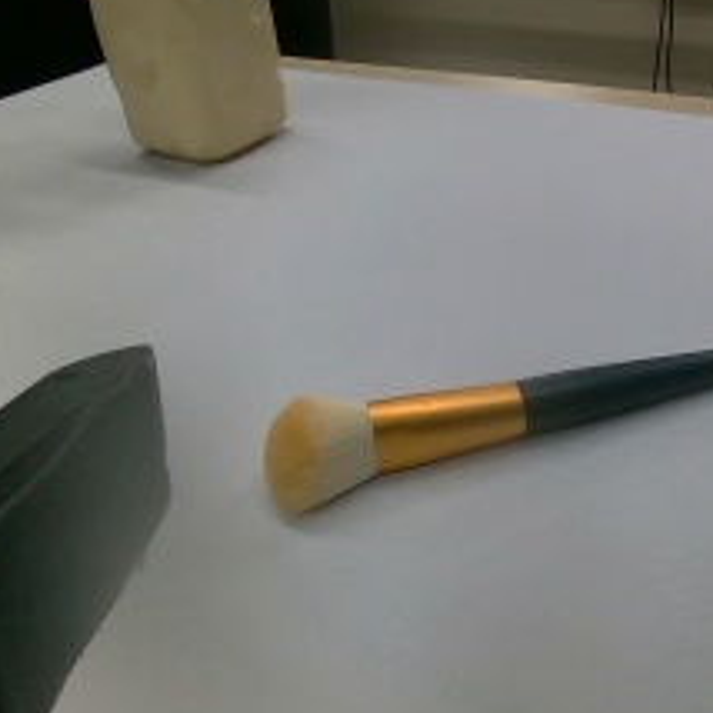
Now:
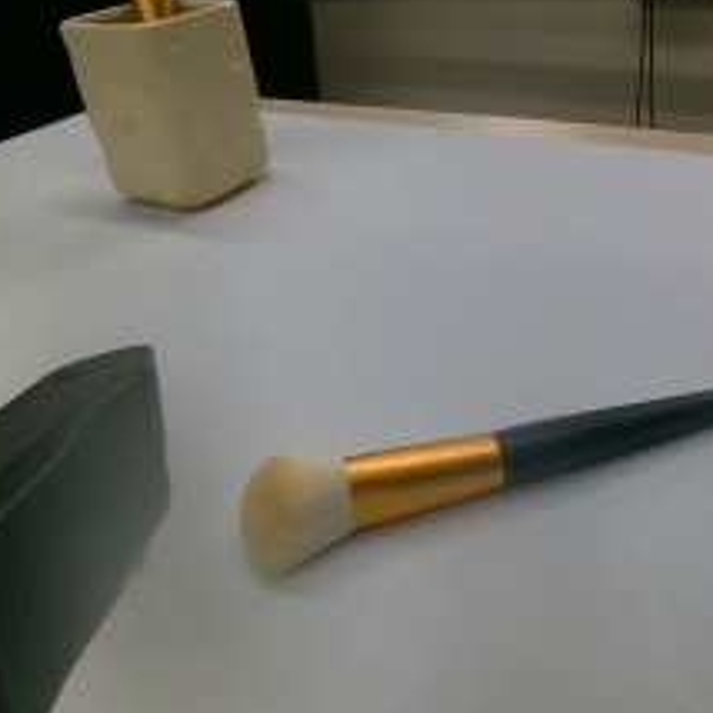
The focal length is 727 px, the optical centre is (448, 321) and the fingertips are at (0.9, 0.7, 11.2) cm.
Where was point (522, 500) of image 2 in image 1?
[543, 449]
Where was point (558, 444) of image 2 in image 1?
[579, 395]
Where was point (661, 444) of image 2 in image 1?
[683, 398]
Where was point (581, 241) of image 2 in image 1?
[601, 200]
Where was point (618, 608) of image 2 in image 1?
[636, 555]
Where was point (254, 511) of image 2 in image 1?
[279, 451]
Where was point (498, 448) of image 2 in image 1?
[520, 396]
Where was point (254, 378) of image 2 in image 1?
[275, 326]
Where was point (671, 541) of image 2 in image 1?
[690, 492]
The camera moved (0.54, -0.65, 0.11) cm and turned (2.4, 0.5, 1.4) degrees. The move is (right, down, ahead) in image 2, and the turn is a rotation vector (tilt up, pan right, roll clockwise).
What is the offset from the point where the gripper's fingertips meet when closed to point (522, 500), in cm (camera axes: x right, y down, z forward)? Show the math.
Match in image 1: (543, 449)
Lens distortion: small
With the camera's turn undone = (543, 449) rotated by (-2.4, -0.5, -1.4) degrees = (541, 478)
Disparity in y = 478 - 500 = -22 px
Pixels from centre = 478 - 321 = 157 px
Depth = (focal length × move down - pixels from centre × move ahead) / disparity = (727 × (-0.65) - 157 × 0.11) / (-22) = (-472.55 - 17.27) / (-22) = -489.82 / (-22) = 22.3 cm
Right of the camera = (x - centre x) × depth / focal length = (522 - 448) × 22.3 / 727 = 2.3 cm
Down from the camera = (y - centre y) × depth / focal length = (500 - 321) × 22.3 / 727 = 5.5 cm
Offset = (right, down, depth) - fingertips = (2.3, 5.5, 22.3) - (0.9, 0.7, 11.2) = (1.4, 4.8, 11.1) cm
Would closing now pinch that exact spot? no
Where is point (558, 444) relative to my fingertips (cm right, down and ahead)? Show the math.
Match in image 1: (579, 395)
Lens distortion: small
With the camera's turn undone = (579, 395) rotated by (-2.4, -0.5, -1.4) degrees = (575, 423)
Disparity in y = 423 - 444 = -21 px
Pixels from centre = 423 - 321 = 102 px
Depth = (focal length × move down - pixels from centre × move ahead) / disparity = (727 × (-0.65) - 102 × 0.11) / (-21) = (-472.55 - 11.22) / (-21) = -483.77 / (-21) = 23.0 cm
Right of the camera = (x - centre x) × depth / focal length = (558 - 448) × 23.0 / 727 = 3.5 cm
Down from the camera = (y - centre y) × depth / focal length = (444 - 321) × 23.0 / 727 = 3.9 cm
Offset = (right, down, depth) - fingertips = (3.5, 3.9, 23.0) - (0.9, 0.7, 11.2) = (2.6, 3.2, 11.8) cm
Would closing now pinch that exact spot? no
